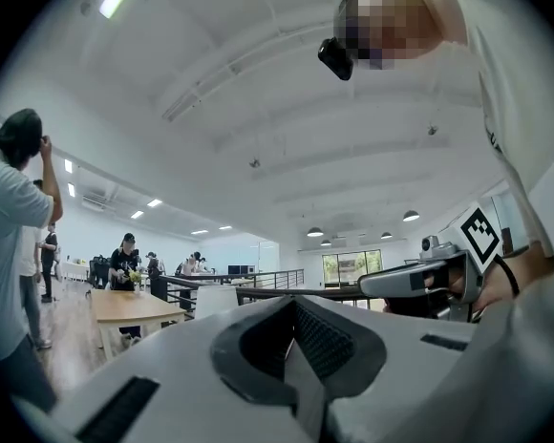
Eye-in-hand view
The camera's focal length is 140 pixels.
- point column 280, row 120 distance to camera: 2.45m.
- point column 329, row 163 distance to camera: 3.59m.
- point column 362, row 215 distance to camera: 5.96m.
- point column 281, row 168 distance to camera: 3.77m.
